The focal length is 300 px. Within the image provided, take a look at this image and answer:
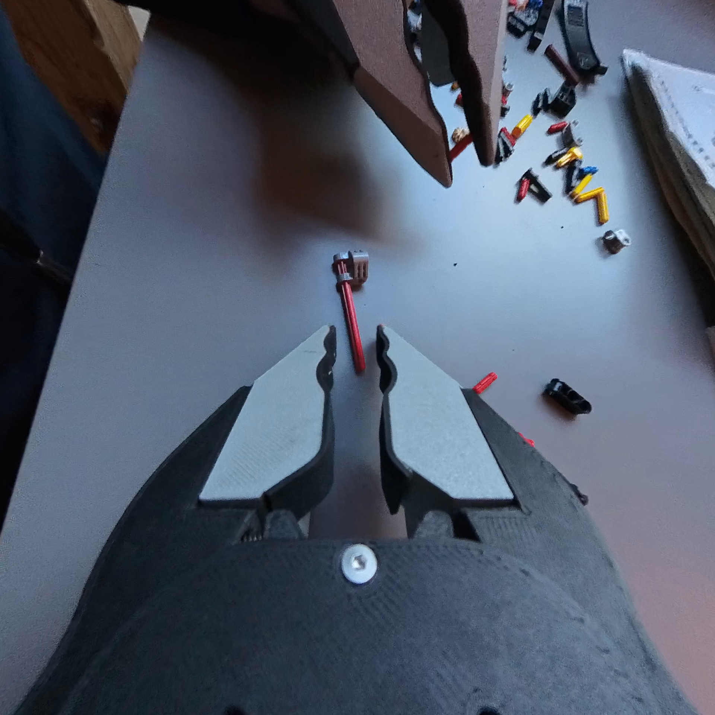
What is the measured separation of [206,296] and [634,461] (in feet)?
0.80

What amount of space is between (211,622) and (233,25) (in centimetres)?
29.9

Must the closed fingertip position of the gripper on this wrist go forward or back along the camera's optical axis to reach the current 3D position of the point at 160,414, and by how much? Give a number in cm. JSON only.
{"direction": "back", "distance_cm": 2.0}

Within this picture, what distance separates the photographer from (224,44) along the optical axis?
0.634 feet

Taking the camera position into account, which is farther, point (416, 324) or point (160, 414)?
point (416, 324)

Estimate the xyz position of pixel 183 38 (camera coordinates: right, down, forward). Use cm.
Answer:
(-10.9, -20.0, 18.9)

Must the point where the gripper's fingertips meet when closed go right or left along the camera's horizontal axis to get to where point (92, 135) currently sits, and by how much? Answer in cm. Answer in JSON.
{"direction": "left", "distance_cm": 71.7}

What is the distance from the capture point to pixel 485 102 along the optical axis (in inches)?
5.13

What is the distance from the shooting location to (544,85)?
0.23 m

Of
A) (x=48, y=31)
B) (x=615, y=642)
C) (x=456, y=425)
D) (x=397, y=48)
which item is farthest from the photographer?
(x=48, y=31)

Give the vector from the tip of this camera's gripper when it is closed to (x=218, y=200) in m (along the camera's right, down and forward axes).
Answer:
(-0.076, -0.072, 0.011)

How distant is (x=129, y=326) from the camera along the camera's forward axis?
140 millimetres

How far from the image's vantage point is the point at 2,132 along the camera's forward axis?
147 mm

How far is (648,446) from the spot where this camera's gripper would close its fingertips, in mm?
175

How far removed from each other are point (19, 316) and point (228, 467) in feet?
0.56

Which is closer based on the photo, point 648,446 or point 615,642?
point 615,642

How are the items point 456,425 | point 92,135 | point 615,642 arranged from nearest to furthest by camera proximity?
point 615,642 < point 456,425 < point 92,135

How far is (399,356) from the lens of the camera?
0.11 m

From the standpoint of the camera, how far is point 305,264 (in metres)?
0.16

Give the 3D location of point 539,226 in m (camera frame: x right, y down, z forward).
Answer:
(0.119, -0.086, 0.197)

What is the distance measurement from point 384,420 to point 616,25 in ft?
1.43

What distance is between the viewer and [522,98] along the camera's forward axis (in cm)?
22.6

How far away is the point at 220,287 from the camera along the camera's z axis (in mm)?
152

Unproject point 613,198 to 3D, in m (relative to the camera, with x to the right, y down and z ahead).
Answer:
(0.182, -0.114, 0.214)

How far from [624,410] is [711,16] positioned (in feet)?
1.48

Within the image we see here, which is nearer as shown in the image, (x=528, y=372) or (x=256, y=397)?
(x=256, y=397)

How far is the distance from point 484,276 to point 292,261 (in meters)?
0.11
